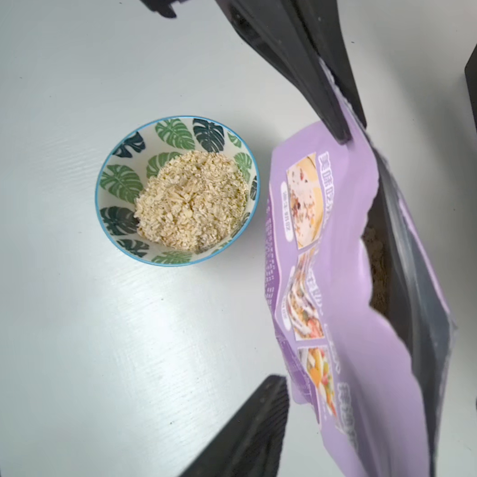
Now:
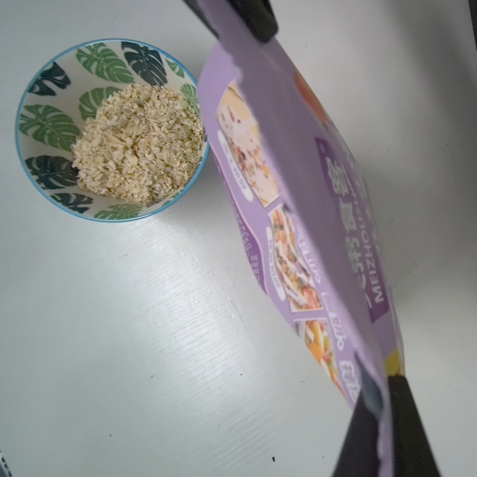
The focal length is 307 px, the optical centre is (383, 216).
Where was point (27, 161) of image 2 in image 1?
[102, 210]
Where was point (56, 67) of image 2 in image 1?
[137, 136]
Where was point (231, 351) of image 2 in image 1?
hidden
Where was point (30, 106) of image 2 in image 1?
[111, 166]
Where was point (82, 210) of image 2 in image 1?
[141, 254]
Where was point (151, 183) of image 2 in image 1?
[200, 233]
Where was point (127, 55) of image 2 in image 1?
[195, 128]
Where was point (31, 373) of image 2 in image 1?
[54, 414]
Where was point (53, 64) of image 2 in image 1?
[136, 133]
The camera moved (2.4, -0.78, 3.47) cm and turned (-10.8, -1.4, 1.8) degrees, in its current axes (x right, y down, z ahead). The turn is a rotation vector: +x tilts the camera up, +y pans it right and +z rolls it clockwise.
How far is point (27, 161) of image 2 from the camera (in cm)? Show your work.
In image 1: (102, 210)
Lens distortion: small
Corrected for the turn = (102, 210) rotated by (10.8, 1.4, -1.8) degrees = (109, 161)
Parallax in x = 109 - 27 = 82 px
Pixels from centre = 109 - 383 = -274 px
Depth = (focal length * move right - pixels from centre * move ahead) / parallax = (307 * 2.4 - (-274) * 3.47) / 82 = (736.8 - (-950.78)) / 82 = 1687.58 / 82 = 20.6 cm
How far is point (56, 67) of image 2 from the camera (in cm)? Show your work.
In image 1: (137, 136)
Lens distortion: small, but non-square pixels can throw off triangulation
Depth ≈ 21.3 cm
